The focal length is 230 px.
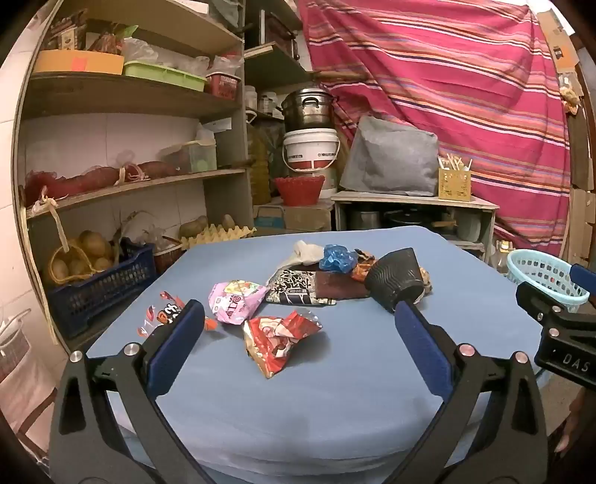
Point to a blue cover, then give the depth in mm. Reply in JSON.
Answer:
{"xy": [335, 390], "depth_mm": 184}

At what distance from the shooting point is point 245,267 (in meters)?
0.48

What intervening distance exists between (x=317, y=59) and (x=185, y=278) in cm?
145.4

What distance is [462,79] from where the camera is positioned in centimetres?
81.9

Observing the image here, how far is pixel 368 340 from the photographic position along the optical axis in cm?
24.8

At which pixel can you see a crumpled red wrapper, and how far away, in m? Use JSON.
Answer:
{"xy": [277, 341], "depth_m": 0.223}

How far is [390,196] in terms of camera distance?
0.92m

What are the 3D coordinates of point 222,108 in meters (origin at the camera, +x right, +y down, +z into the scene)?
(-0.324, -0.553, 0.834)

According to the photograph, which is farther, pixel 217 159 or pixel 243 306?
pixel 217 159

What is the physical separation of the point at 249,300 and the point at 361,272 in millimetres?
177

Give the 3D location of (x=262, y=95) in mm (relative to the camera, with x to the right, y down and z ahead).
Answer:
(-217, -875, 1213)

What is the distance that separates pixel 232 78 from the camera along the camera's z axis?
749 mm

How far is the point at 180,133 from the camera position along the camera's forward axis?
2.747ft

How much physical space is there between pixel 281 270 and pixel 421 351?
0.37 metres

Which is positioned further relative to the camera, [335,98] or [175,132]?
[335,98]

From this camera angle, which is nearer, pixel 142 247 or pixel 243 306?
pixel 243 306

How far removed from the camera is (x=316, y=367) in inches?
8.51

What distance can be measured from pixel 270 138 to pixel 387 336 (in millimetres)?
1235

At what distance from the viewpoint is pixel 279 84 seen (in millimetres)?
1235
